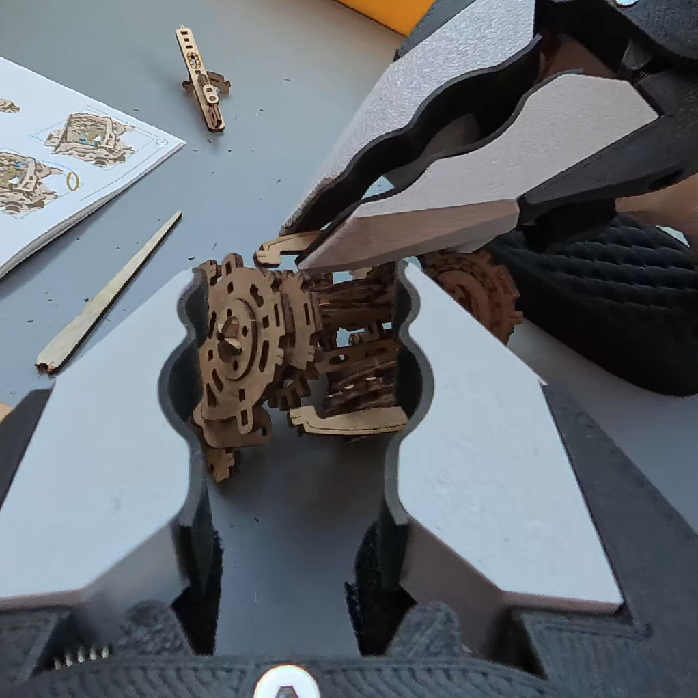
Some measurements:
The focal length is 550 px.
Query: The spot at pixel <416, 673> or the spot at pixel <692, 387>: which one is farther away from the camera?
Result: The spot at pixel <692, 387>.
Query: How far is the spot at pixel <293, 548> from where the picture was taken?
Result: 178 millimeters.
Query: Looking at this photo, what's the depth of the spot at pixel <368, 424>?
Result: 167 millimeters.
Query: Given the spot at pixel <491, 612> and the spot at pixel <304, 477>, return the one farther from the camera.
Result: The spot at pixel <304, 477>.
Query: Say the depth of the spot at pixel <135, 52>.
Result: 340 millimeters.
